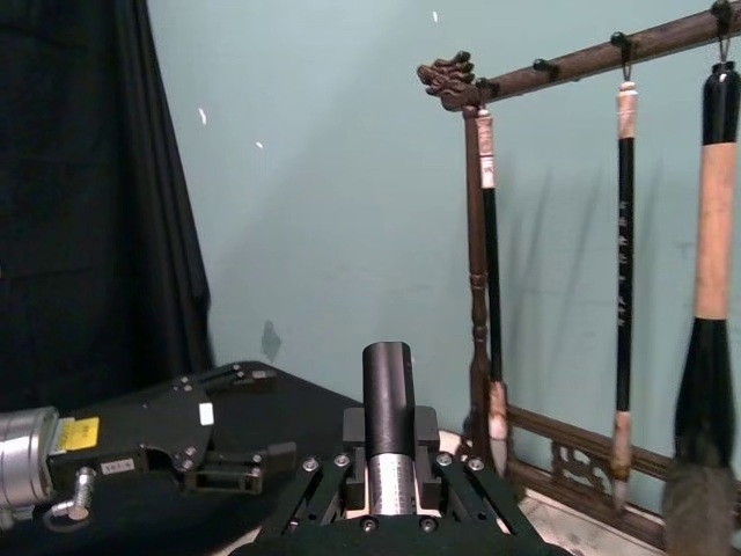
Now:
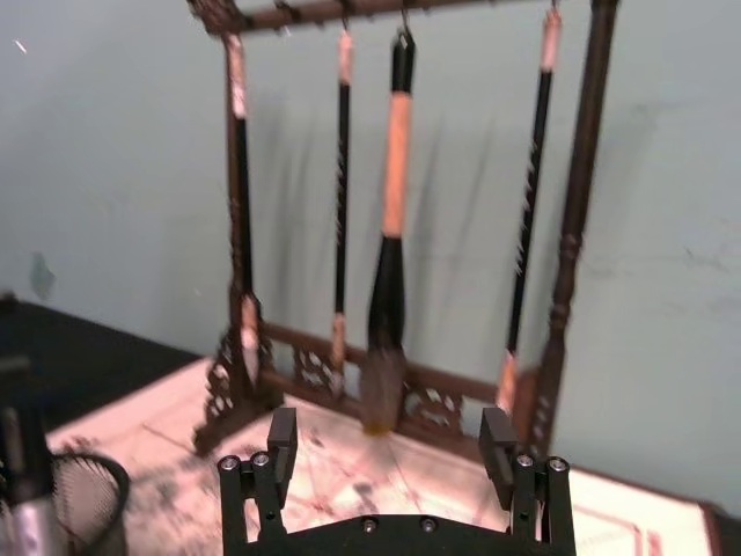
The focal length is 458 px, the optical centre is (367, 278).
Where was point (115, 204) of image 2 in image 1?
[335, 275]
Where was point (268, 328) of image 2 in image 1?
[514, 413]
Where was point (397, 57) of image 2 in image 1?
[712, 102]
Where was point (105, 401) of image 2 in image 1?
hidden
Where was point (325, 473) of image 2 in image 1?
out of view
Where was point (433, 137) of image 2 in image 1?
hidden
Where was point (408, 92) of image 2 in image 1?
[732, 142]
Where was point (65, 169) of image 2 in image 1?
[292, 246]
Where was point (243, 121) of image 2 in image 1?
[492, 191]
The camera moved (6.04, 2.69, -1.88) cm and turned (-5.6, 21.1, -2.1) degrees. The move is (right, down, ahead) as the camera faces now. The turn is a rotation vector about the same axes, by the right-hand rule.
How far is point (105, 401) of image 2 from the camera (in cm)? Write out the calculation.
In image 1: hidden, so can't triangulate
Depth ≈ 45.4 cm
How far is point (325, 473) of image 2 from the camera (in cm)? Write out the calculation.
In image 1: out of view, so can't triangulate
Depth ≈ 36.1 cm
